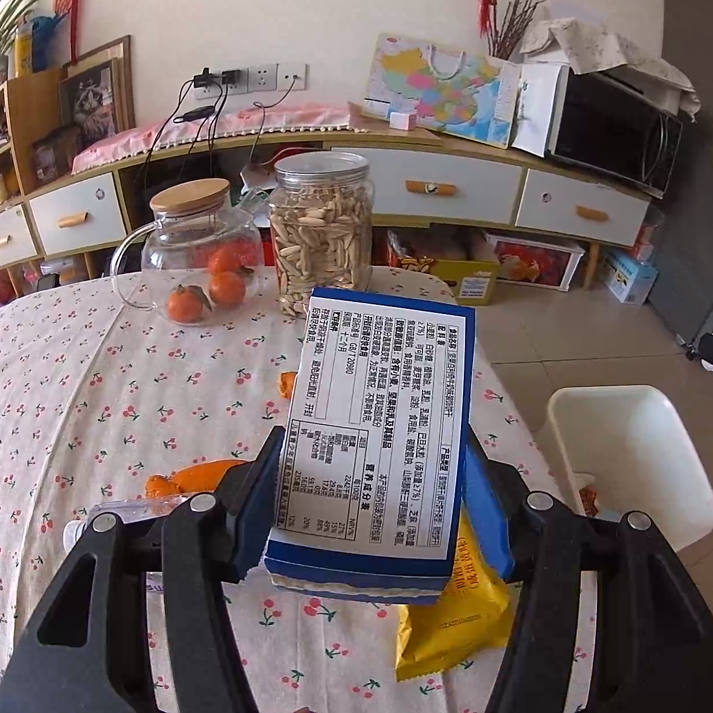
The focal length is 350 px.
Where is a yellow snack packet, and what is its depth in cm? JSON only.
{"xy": [454, 610], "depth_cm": 15.2}
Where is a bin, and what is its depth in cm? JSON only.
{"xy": [638, 455], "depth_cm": 39.5}
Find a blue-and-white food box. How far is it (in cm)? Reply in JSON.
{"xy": [379, 415], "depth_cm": 10.4}
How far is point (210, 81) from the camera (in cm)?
71.1
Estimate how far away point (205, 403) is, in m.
0.267
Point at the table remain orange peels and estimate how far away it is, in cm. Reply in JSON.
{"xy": [196, 478], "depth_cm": 19.7}
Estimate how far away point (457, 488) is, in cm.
9.5
